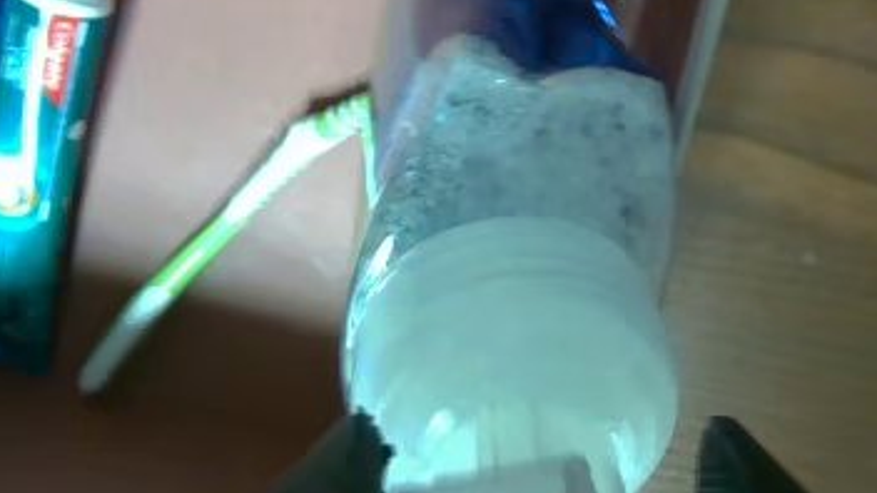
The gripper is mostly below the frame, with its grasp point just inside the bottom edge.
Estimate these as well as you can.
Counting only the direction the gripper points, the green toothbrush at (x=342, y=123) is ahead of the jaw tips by 0.128 m.
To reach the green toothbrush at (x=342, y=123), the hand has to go left.
